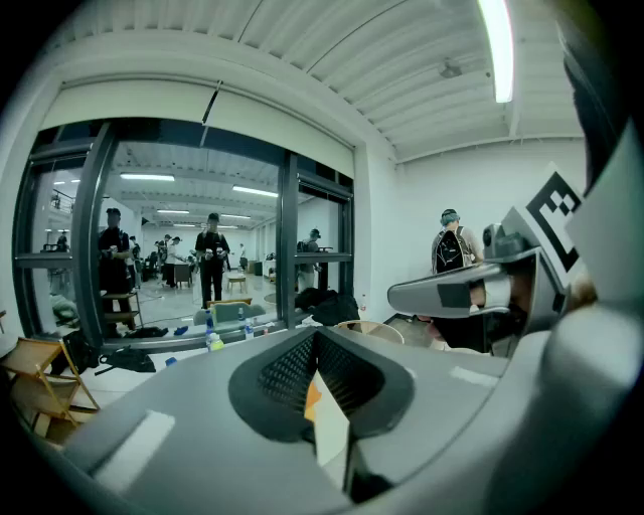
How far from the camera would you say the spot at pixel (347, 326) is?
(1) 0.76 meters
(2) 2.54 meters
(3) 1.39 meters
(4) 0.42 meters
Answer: 3
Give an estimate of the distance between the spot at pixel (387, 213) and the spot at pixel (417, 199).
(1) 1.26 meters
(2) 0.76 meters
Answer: 2
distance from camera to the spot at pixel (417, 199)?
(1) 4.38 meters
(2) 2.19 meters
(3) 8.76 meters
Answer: 2
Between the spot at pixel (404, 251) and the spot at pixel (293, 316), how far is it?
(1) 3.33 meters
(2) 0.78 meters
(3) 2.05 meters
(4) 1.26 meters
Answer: 3
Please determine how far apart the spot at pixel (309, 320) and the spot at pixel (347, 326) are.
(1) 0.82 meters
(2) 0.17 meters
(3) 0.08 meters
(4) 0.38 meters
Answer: 4
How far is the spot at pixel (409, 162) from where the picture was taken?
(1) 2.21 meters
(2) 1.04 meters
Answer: 1
